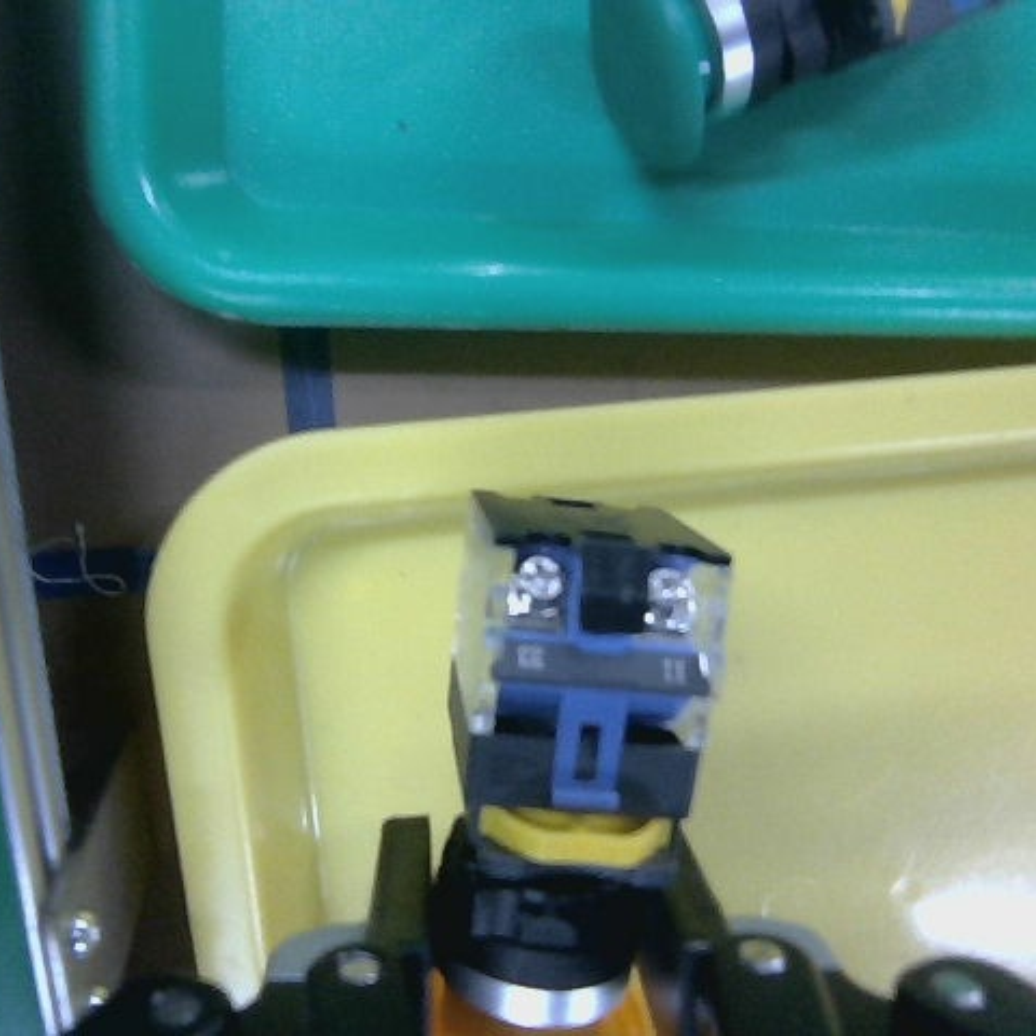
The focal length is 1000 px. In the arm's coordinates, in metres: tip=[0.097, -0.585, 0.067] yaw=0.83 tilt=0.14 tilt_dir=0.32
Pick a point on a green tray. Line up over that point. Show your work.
Green tray: at (344, 162)
Spot straight below the gripper: (470, 719)
Gap right in the image: about -0.023 m
Gap up in the image: about 0.120 m
Image right, in the arm's axes = (cos(yaw), sin(yaw)) = (cos(0.83), sin(0.83)) = (0.675, 0.738)
Image up, in the arm's axes = (-sin(yaw), cos(yaw)) = (-0.738, 0.675)
Move = gap right * image right + gap up * image up = -0.023 * (0.675, 0.738) + 0.120 * (-0.738, 0.675) = (-0.104, 0.064) m
Goal = tip + move = (0.097, -0.585) + (-0.104, 0.064) = (-0.007, -0.521) m
Length of the move = sqrt((-0.104)^2 + 0.064^2) = 0.122 m
Lined up already (within 0.02 m)? 0.122 >= 0.02, so no
